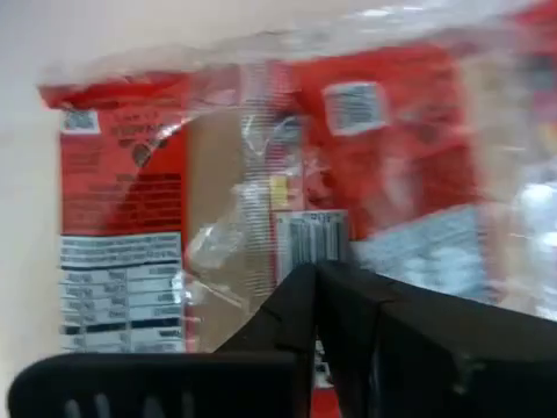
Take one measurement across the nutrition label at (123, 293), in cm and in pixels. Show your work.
True size ≈ 3.7 cm
Endpoints: (61, 296), (184, 292)
Size in pixels = √((184 − 61)² + (296 − 292)²) = 123 px
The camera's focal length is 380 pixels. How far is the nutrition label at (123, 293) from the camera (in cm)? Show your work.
Depth = focal length × true size / size in pixels = 380 × 3.7 / 123 = 11.4 cm
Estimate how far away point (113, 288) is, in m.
0.115
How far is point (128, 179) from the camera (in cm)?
11.7
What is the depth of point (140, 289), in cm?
11.5
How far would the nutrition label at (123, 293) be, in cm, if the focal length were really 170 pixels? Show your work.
Depth = focal length × true size / size in pixels = 170 × 3.7 / 123 = 5.1 cm
